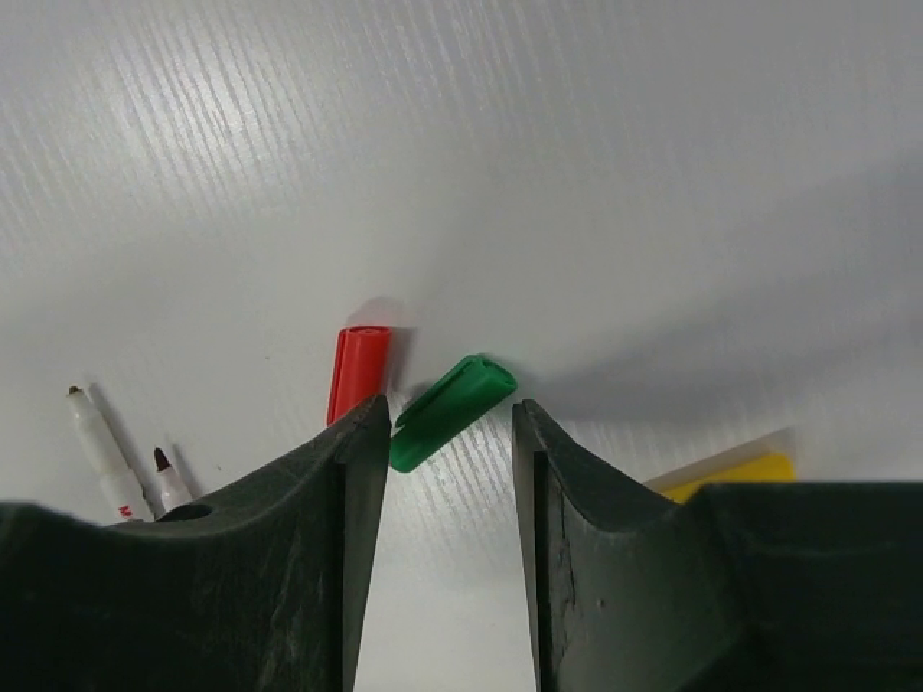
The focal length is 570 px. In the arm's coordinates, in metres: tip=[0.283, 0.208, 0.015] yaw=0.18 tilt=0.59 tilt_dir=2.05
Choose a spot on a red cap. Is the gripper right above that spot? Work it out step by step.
Red cap: pixel (361, 364)
Where the gripper would land: (461, 403)
Offset right in the image ≈ -0.026 m
Offset up in the image ≈ 0.011 m
Image right, in the arm's axes = (cos(yaw), sin(yaw)) = (cos(0.18), sin(0.18)) = (0.984, 0.179)
Image up, in the arm's axes = (-sin(yaw), cos(yaw)) = (-0.179, 0.984)
Move = offset right * image right + offset up * image up = -0.026 * (0.984, 0.179) + 0.011 * (-0.179, 0.984) = (-0.028, 0.006) m
Goal = tip + move = (0.283, 0.208) + (-0.028, 0.006) = (0.255, 0.214) m
Length of the move = sqrt((-0.028)^2 + 0.006^2) = 0.029 m
Lined up (within 0.02 m)? 0.029 >= 0.02, so no
